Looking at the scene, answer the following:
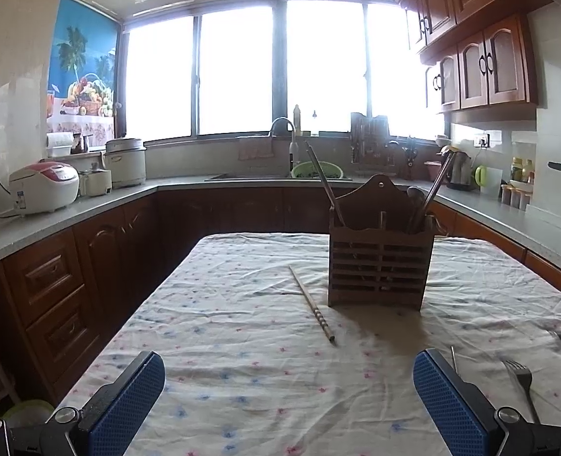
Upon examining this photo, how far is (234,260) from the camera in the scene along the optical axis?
1.977 ft

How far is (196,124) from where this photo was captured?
7.424 feet

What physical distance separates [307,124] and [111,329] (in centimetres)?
175.2

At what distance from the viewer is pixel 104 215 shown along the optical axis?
1.149 metres

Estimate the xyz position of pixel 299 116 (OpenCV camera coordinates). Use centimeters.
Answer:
(12.7, -77.7, 201.3)

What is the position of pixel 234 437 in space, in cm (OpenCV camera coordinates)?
(-3.9, 17.1, 20.5)

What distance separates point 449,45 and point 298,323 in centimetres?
185.7

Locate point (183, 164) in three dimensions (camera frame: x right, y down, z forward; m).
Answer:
(-0.725, -0.486, 2.174)

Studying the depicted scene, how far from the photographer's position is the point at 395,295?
1.338 feet

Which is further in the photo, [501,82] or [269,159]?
[269,159]

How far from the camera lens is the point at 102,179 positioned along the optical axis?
1.380 meters

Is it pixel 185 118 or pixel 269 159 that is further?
pixel 185 118

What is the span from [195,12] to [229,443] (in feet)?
9.052

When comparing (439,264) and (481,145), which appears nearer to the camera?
(439,264)

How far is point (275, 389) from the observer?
26.4 cm

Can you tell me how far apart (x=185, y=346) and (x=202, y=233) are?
4.556 ft

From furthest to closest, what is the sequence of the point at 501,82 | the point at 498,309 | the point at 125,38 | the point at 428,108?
the point at 125,38
the point at 428,108
the point at 501,82
the point at 498,309

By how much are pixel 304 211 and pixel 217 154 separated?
903mm

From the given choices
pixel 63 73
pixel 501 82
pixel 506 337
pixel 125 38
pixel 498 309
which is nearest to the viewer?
pixel 506 337

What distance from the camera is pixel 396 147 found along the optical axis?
1.840 metres

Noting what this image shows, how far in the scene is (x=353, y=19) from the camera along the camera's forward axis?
6.484 ft

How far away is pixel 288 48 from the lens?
2.088 metres

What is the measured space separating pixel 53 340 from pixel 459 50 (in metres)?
2.329
